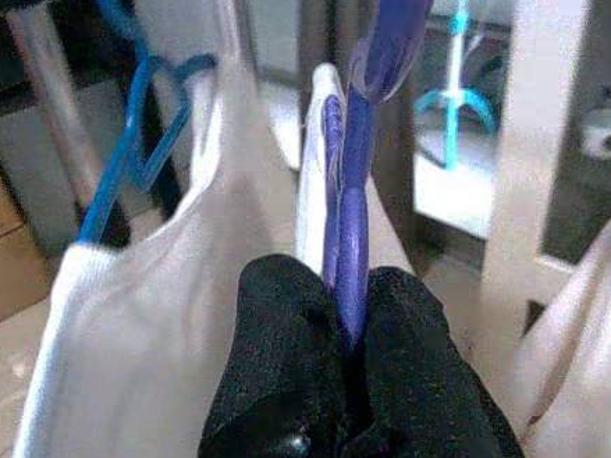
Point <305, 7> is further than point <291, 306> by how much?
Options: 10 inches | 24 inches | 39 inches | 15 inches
39 inches

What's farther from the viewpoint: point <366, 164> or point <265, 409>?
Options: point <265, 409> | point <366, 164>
point <366, 164>

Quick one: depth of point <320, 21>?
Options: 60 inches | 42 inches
42 inches

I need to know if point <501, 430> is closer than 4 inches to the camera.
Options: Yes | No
Yes

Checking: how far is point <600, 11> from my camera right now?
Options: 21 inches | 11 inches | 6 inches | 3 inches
21 inches

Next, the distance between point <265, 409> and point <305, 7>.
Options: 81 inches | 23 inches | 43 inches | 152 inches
43 inches

